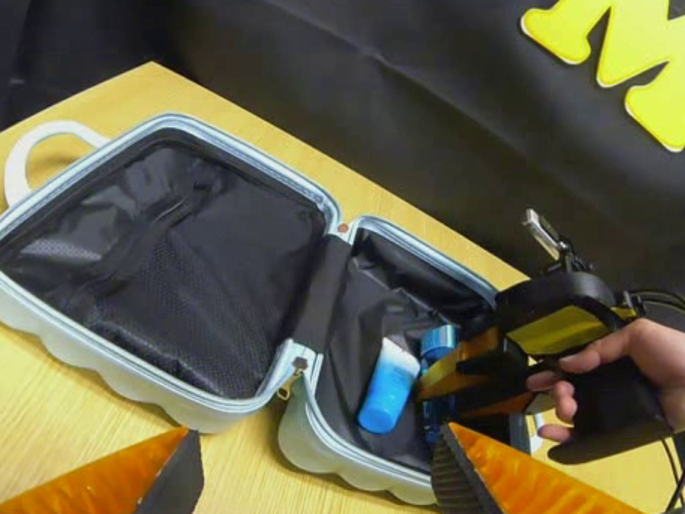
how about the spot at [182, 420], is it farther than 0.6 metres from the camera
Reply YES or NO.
NO.
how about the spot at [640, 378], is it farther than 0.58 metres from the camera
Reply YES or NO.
NO.
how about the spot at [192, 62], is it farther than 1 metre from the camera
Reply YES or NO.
NO.
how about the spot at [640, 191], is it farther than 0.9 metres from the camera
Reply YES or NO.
NO.
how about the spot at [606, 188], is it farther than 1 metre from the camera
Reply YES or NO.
NO.
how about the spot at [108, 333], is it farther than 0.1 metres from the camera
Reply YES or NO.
YES.
